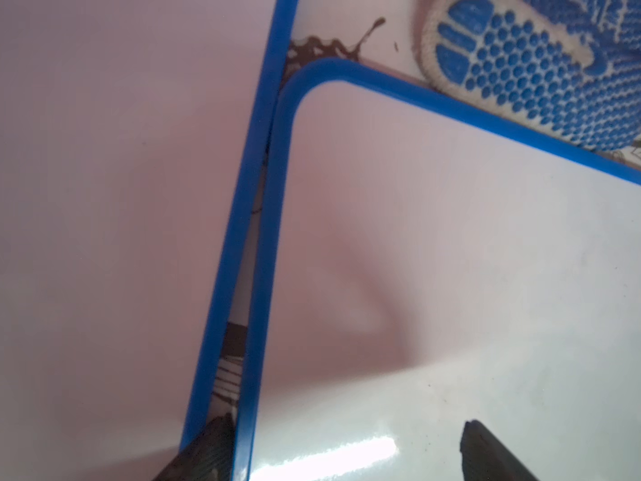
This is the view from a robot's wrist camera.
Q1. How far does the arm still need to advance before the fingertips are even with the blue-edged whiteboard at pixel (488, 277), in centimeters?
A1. 4 centimeters more.

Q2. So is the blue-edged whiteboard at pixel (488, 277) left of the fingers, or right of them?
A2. Right for the blue-edged whiteboard at pixel (488, 277).

